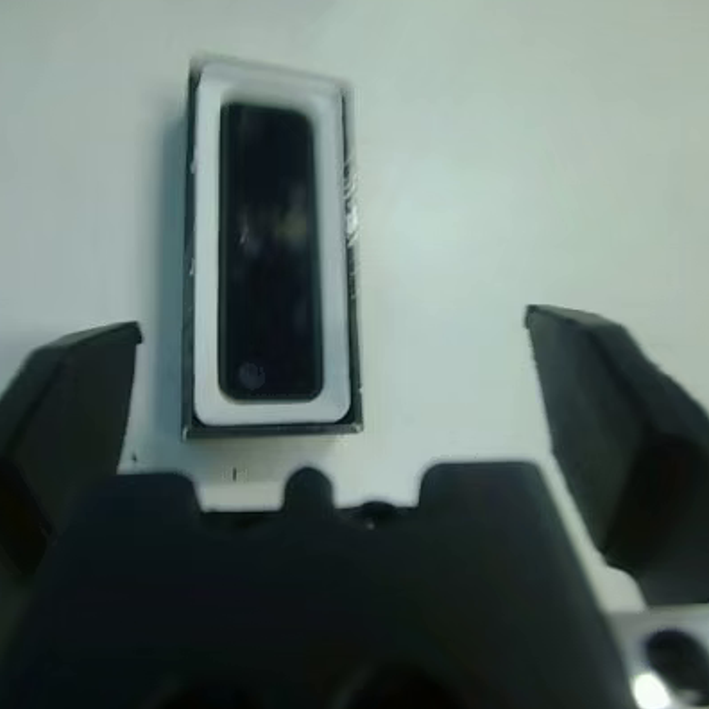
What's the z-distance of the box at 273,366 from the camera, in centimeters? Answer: Roughly 14.1 centimeters from the viewpoint.
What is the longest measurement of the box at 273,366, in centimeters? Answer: I'd put the box at 273,366 at 10.5 centimeters.
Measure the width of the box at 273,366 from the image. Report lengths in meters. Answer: Roughly 0.047 meters.
